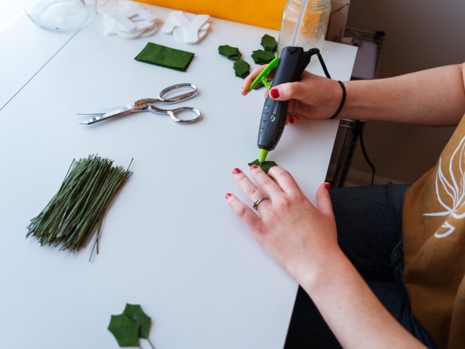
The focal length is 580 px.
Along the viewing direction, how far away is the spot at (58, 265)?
about 0.737 meters
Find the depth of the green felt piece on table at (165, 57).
about 0.977 meters
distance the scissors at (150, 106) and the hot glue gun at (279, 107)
about 0.199 meters
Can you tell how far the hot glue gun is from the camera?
about 0.852 meters
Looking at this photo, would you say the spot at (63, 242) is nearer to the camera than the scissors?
yes
